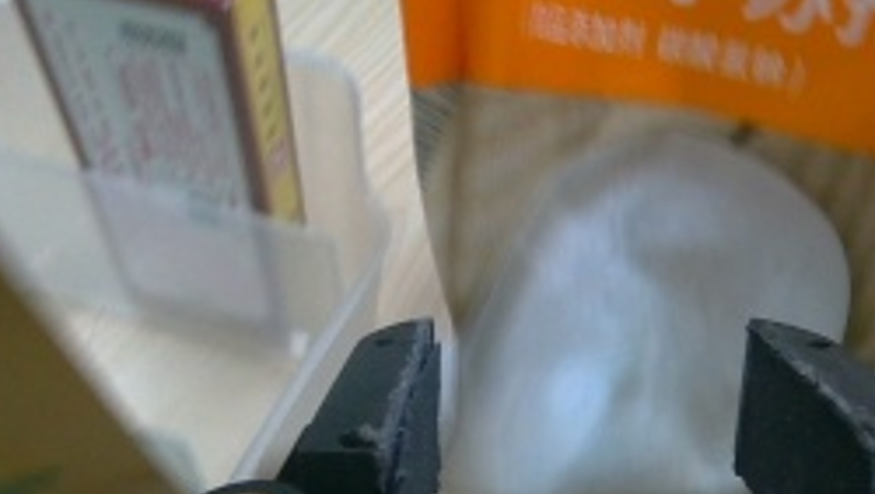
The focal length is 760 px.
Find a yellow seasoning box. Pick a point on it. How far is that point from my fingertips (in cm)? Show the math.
Where the fingertips would meet: at (590, 383), depth ~ 11.4 cm
Yellow seasoning box: at (152, 12), depth ~ 18.0 cm
Ahead = object depth - fingertip depth = 18.0 - 11.4 = 6.6 cm
Right of the fingertips ~ -9.8 cm
Down from the fingertips ~ -8.4 cm
Distance = sqrt(ahead**2 + right**2 + down**2) = sqrt(6.6**2 + (-9.8)**2 + (-8.4)**2) = 14.5 cm
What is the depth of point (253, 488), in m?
0.07
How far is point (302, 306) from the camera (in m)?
0.24
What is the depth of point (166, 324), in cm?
26.5
